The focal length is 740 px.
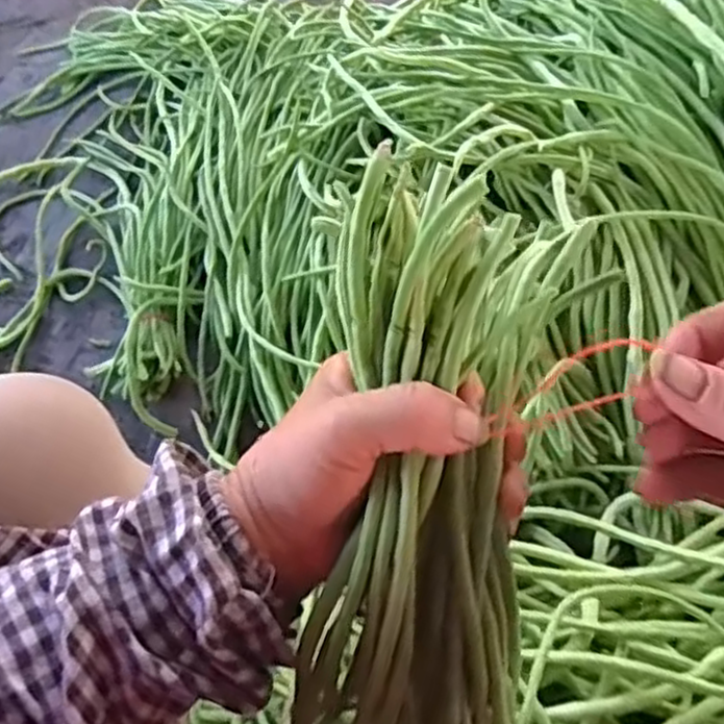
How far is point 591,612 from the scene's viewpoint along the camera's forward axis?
0.52m

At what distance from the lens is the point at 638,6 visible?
667mm

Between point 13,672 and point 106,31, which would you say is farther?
point 106,31

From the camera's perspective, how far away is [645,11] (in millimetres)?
664

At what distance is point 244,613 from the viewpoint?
0.883 feet

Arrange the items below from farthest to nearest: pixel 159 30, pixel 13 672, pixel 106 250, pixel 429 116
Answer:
1. pixel 159 30
2. pixel 106 250
3. pixel 429 116
4. pixel 13 672

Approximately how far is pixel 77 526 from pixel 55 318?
20.10 inches

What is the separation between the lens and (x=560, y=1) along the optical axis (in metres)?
0.71

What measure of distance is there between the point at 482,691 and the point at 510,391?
0.363 feet

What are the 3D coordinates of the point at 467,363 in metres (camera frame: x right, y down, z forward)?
(0.038, -0.001, 0.284)

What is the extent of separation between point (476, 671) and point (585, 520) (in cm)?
30.1

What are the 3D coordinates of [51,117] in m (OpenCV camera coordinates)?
(-0.378, -0.296, 0.845)

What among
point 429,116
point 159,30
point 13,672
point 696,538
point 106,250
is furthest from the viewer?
point 159,30

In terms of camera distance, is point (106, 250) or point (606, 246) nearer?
point (606, 246)

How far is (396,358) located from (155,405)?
0.47m

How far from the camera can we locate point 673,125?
2.077 ft

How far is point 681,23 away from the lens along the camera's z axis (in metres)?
0.65

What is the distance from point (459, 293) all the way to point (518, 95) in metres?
0.42

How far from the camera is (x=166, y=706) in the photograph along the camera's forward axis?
28.2 cm

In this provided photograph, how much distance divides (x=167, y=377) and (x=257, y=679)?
1.488 ft

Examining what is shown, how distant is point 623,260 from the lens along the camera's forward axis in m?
0.61

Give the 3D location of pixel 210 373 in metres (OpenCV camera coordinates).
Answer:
(-0.142, 0.008, 0.697)
